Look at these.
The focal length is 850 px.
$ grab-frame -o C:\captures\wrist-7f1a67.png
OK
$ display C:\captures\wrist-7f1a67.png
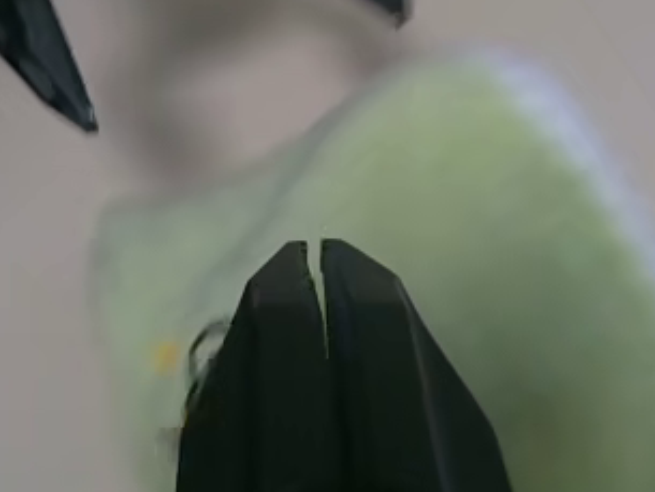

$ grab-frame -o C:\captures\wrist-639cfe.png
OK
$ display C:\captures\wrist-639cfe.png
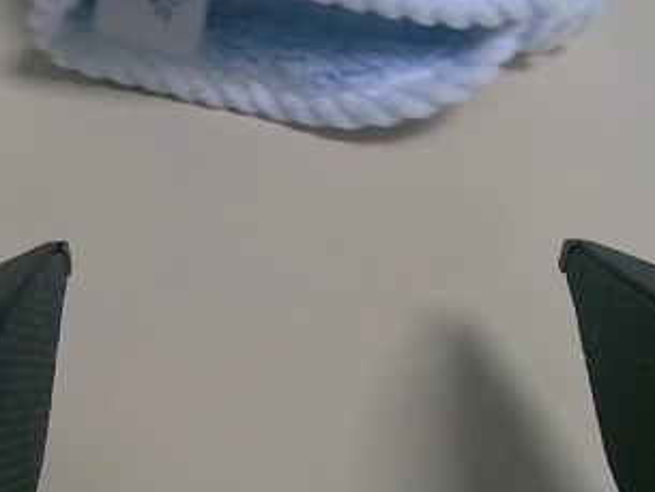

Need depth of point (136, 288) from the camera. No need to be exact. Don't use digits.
seventeen centimetres

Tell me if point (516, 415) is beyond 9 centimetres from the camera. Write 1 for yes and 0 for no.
1

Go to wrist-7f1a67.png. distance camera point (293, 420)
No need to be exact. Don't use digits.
nine centimetres

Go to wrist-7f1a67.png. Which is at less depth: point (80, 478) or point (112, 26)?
point (80, 478)

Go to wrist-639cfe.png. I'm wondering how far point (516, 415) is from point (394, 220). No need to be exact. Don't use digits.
five centimetres

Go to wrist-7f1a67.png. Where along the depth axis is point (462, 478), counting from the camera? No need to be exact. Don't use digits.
eight centimetres

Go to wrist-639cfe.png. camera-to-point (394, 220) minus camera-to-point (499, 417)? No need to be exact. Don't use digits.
three centimetres

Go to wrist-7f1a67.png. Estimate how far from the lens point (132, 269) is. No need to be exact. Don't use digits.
twenty-three centimetres

